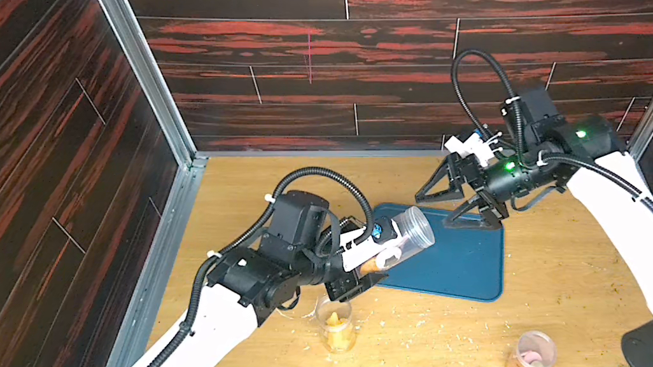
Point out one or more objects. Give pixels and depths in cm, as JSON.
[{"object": "clear jar with pink cookie", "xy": [534, 359], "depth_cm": 83.7}]
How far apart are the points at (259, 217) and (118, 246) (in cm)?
54.8
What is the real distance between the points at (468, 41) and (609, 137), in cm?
52.6
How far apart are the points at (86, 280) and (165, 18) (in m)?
0.543
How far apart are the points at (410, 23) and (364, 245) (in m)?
0.536
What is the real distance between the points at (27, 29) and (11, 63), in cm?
7.1
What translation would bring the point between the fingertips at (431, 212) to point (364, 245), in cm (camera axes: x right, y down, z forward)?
-9.8, 4.1, -8.5
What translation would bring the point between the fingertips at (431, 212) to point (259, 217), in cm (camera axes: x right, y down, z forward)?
-22.6, 0.2, -12.8
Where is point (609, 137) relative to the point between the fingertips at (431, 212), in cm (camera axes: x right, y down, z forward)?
19.3, -9.3, -16.6
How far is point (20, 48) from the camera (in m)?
0.705
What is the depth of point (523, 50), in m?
1.010
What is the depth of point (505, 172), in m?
0.638
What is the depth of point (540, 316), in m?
0.947
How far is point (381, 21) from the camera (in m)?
0.946
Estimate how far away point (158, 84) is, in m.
1.071
